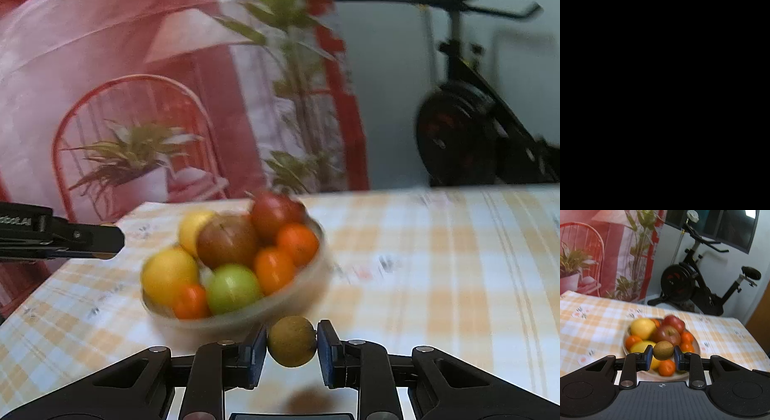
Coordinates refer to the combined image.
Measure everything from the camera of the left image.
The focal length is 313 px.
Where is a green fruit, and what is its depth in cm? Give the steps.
Position in the image: (233, 289)
Edges: (206, 297), (256, 277)
Span in the image = √((256 - 206)² + (297 - 277)²) = 54 px
Actual span ≈ 4.3 cm
Distance = focal length · actual span / span in the image = 313 · 4.3 / 54 = 24.9 cm
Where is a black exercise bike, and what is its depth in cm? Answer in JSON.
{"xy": [494, 131], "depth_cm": 90.4}
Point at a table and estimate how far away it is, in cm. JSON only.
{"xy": [473, 282], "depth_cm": 22.8}
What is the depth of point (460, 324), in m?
0.197
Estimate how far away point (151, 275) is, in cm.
26.8
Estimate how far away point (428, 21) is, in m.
1.126
